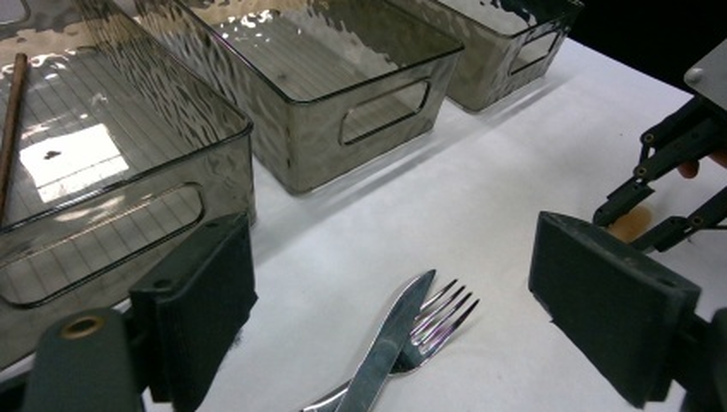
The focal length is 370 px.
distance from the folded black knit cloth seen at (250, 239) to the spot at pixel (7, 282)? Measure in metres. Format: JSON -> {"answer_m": null}
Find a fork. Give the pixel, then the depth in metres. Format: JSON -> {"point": [441, 316], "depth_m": 0.21}
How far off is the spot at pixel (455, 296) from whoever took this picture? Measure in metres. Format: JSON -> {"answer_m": 0.22}
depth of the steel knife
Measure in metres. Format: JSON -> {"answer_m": 0.19}
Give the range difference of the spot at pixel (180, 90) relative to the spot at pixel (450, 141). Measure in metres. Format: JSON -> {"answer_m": -0.09}
